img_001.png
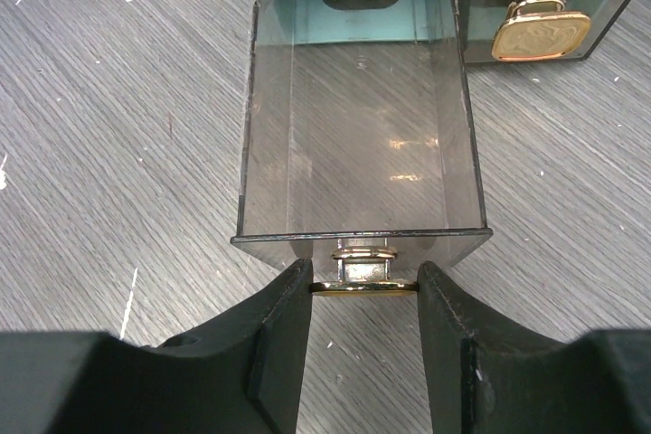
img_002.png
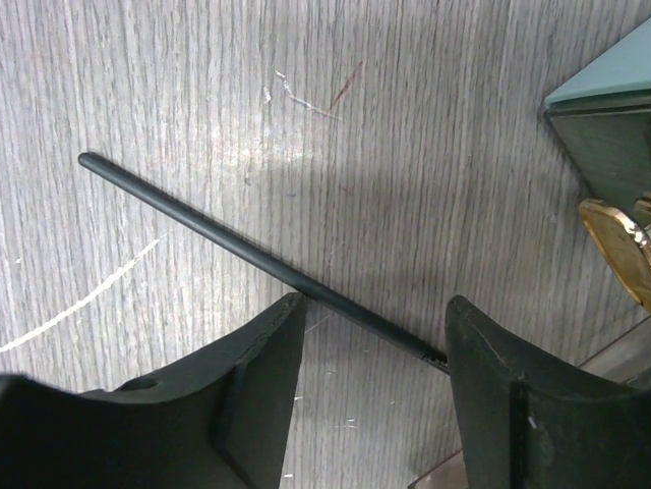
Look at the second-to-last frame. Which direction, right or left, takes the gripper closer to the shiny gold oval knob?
right
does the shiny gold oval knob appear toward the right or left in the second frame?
right
